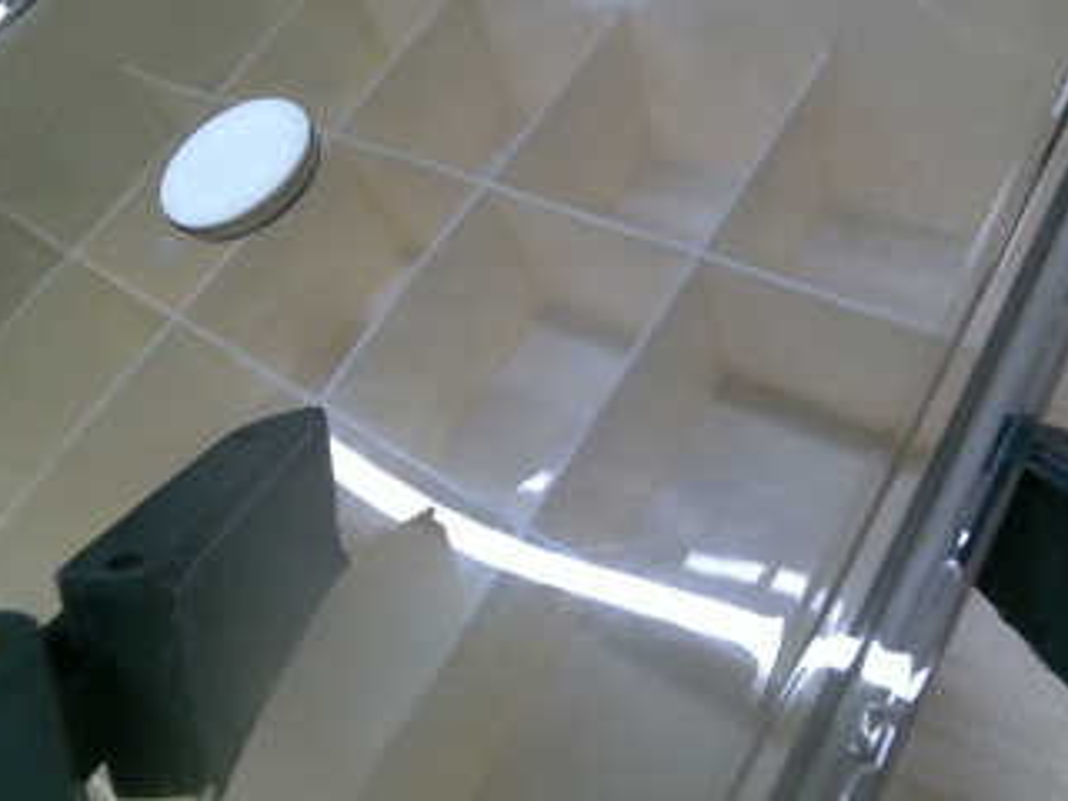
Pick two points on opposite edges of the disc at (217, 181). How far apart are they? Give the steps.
Real span ≈ 3.5 cm
Edge pixels: (162, 209), (314, 133)
Span in pixels = √((314 − 162)² + (209 − 133)²) = 170 px
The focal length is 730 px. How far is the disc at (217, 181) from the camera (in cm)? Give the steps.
Depth = focal length × real span / span in pixels = 730 × 3.5 / 170 = 15.0 cm
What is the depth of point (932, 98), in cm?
16.2
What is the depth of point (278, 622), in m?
0.081
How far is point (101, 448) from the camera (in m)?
0.175
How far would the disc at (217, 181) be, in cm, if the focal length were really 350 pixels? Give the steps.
Depth = focal length × real span / span in pixels = 350 × 3.5 / 170 = 7.2 cm
